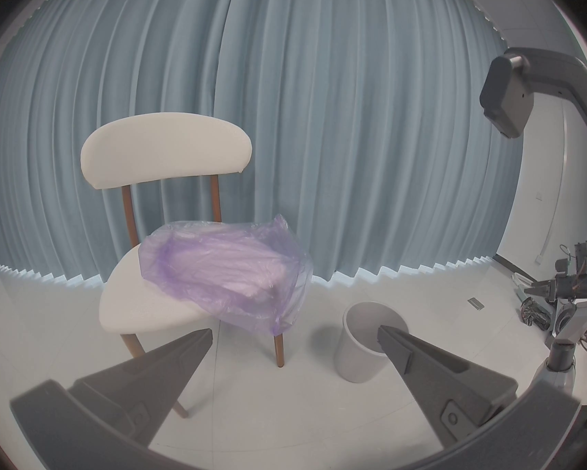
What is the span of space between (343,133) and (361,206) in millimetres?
370

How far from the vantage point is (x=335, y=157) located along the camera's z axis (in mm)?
765

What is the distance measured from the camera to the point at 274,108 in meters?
0.646

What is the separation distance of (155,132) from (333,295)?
3.356 ft

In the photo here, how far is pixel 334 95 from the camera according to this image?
25.43 inches

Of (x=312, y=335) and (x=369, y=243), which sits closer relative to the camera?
(x=312, y=335)

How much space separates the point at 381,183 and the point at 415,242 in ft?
1.816

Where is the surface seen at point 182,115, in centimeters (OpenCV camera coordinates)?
(-32.2, -35.5, 41.2)

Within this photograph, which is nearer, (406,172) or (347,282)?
(406,172)

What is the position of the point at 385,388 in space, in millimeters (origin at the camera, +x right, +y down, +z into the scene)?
(331, 542, 459)

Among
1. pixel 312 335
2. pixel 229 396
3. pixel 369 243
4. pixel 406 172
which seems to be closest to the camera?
pixel 229 396

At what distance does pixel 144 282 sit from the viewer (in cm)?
25.8

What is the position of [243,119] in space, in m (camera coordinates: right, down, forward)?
(-0.204, -0.479, 0.649)

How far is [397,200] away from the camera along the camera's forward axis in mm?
888

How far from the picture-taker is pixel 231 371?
0.500 m

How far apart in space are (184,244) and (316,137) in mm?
652

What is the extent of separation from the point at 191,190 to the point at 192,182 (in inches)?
1.39

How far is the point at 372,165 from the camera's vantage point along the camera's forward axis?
79.6 cm

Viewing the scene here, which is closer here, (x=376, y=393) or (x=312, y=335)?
(x=376, y=393)

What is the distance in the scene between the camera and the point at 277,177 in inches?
30.89

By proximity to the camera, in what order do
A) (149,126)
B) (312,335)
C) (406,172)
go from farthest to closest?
(406,172) → (312,335) → (149,126)

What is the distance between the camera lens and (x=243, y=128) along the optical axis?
663 mm

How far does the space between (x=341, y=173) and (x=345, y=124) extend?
0.729 ft
